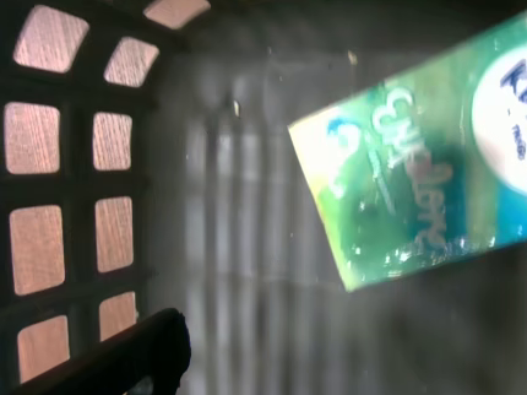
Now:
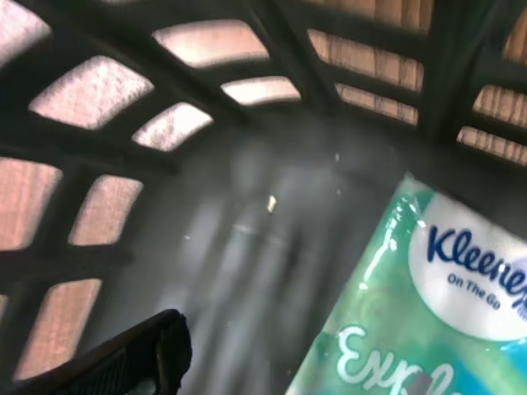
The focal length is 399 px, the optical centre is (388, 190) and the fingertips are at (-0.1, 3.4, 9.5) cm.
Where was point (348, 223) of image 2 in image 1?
[296, 102]
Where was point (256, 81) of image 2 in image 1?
[166, 0]
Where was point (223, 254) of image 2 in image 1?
[217, 162]
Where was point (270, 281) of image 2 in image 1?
[256, 171]
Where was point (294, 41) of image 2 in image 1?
out of view
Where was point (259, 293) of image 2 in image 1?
[251, 185]
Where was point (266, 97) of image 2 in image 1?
[188, 17]
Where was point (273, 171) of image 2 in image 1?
[230, 81]
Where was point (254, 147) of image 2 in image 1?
[206, 66]
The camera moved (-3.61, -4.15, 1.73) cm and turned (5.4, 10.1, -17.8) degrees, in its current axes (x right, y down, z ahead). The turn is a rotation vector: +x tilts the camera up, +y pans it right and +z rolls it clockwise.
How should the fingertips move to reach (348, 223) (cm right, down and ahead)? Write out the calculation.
Match in image 1: (296, 102)
Lens distortion: small
With the camera's turn undone = (296, 102) rotated by (-5.4, -10.1, 17.8) degrees = (249, 101)
Shift in y = 101 − 223 = -122 px
Pixels from centre = 101 − 190 = -89 px
Depth = (focal length × move down − pixels from centre × move ahead) / shift = (399 × (-4.15) − (-89) × 1.73) / (-122) = (-1655.85 − (-153.97)) / (-122) = -1501.88 / (-122) = 12.3 cm
Right of the camera = (x − centre x) × depth / focal length = (348 − 388) × 12.3 / 399 = -1.2 cm
Down from the camera = (y − centre y) × depth / focal length = (223 − 190) × 12.3 / 399 = 1.0 cm
From the fingertips = (right, down, depth) − fingertips = (-1.2, 1.0, 12.3) − (-0.1, 3.4, 9.5) = (-1.1, -2.4, 2.8) cm
Would the fingertips close on that exact spot? no
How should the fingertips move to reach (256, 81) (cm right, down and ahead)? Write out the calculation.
Match in image 1: (166, 0)
Lens distortion: small
With the camera's turn undone = (166, 0) rotated by (-5.4, -10.1, 17.8) degrees = (149, -45)
Shift in y = -45 − 81 = -126 px
Pixels from centre = -45 − 190 = -235 px
Depth = (focal length × move down − pixels from centre × move ahead) / shift = (399 × (-4.15) − (-235) × 1.73) / (-126) = (-1655.85 − (-406.55)) / (-126) = -1249.3 / (-126) = 9.9 cm
Right of the camera = (x − centre x) × depth / focal length = (256 − 388) × 9.9 / 399 = -3.3 cm
Down from the camera = (y − centre y) × depth / focal length = (81 − 190) × 9.9 / 399 = -2.7 cm
From the fingertips = (right, down, depth) − fingertips = (-3.3, -2.7, 9.9) − (-0.1, 3.4, 9.5) = (-3.2, -6.1, 0.4) cm
Would the fingertips close on that exact spot? no
